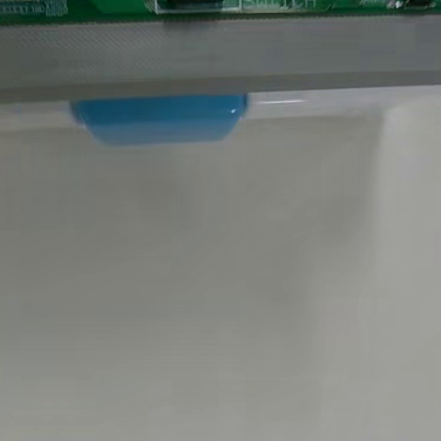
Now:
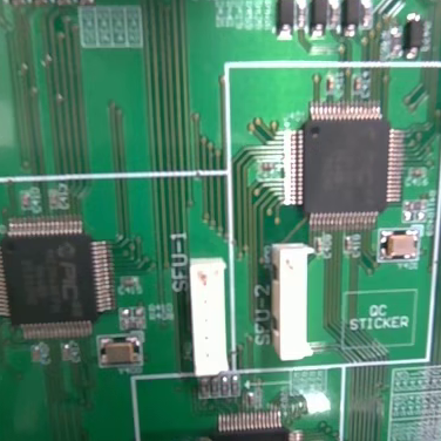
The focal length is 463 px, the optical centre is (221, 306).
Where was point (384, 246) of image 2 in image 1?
out of view
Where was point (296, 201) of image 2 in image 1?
out of view
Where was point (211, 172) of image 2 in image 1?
out of view
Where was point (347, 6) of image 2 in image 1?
out of view
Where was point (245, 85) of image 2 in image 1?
out of view
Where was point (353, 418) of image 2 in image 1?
out of view
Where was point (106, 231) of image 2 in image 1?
out of view
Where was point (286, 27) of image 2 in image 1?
out of view
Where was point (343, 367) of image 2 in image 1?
out of view
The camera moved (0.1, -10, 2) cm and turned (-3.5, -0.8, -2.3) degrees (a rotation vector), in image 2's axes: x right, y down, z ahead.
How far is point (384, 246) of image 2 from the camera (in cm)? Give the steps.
Same point in image 1: out of view, so can't triangulate
Estimated depth ≈ 5.4 cm
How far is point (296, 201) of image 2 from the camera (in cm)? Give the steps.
Same point in image 1: out of view, so can't triangulate
Estimated depth ≈ 5.2 cm
